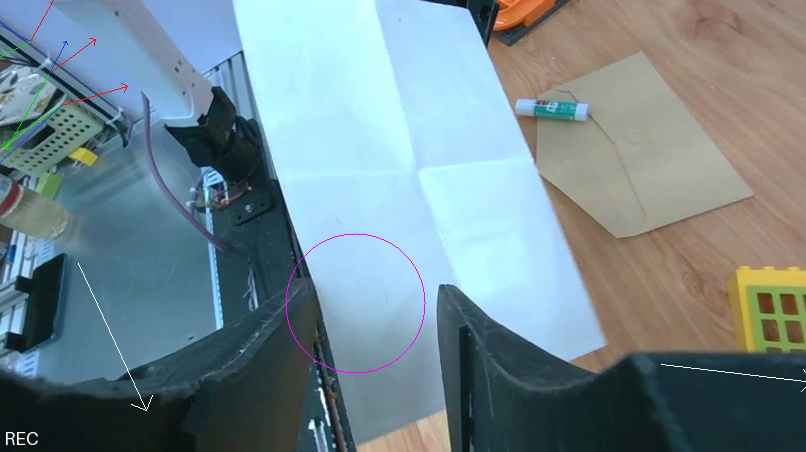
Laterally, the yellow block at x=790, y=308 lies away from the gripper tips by 0.313m to the right.
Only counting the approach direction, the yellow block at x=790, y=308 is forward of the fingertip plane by 0.097m.
